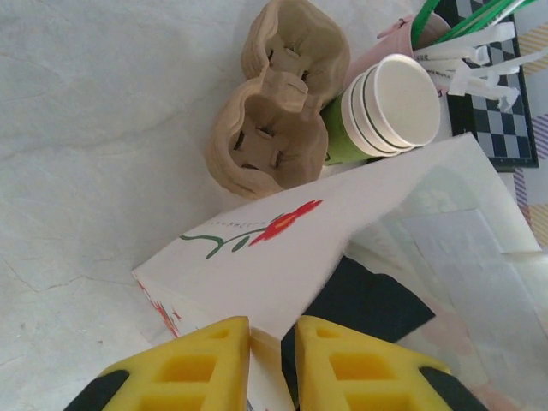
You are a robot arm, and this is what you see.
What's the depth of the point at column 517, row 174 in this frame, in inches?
27.6 in

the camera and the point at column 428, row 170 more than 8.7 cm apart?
yes

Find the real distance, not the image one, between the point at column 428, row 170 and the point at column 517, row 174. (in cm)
74.9 cm

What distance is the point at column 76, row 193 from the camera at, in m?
0.299 m

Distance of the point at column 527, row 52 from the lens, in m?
0.683 m

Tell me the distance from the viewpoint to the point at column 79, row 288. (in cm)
29.1 cm

